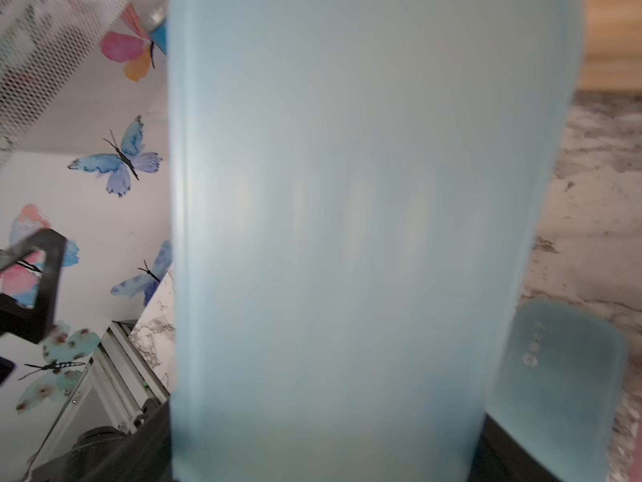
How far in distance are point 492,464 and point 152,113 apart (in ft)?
2.03

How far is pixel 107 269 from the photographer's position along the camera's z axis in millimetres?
504

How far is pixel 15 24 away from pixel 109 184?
27.6 cm

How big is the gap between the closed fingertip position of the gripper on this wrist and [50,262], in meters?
0.21

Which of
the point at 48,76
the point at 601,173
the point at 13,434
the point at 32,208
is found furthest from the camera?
the point at 13,434

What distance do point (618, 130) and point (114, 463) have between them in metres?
0.47

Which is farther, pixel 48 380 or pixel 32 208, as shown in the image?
pixel 48 380

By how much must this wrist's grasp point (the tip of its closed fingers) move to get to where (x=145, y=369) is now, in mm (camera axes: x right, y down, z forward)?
(-302, 154, 352)

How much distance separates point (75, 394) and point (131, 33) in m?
0.62

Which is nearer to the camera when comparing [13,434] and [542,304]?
[542,304]

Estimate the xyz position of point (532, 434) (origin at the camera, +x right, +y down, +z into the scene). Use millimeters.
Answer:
(180, 154, 239)

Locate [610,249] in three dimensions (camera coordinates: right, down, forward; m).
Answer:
(0.273, 0.007, 0.267)

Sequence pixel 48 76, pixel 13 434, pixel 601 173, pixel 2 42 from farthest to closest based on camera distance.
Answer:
pixel 13 434, pixel 601 173, pixel 48 76, pixel 2 42

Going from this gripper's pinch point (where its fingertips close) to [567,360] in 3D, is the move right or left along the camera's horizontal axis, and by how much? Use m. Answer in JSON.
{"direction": "right", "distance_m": 0.216}

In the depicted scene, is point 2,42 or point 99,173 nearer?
point 2,42

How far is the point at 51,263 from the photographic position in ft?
0.59

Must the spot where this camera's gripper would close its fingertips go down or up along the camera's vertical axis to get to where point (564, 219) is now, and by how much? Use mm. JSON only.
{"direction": "up", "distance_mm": 72}

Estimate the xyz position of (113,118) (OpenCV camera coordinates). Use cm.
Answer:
(-36.3, -19.9, 45.2)

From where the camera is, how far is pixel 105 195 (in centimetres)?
47.2

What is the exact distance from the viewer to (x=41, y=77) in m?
0.26

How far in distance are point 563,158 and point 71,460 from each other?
1.963 feet

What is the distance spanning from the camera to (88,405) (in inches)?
18.17

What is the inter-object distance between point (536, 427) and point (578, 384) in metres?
0.05

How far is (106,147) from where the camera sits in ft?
1.49

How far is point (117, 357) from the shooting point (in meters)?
0.48

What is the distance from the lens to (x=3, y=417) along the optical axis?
16.86 inches

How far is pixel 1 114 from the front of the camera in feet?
0.81
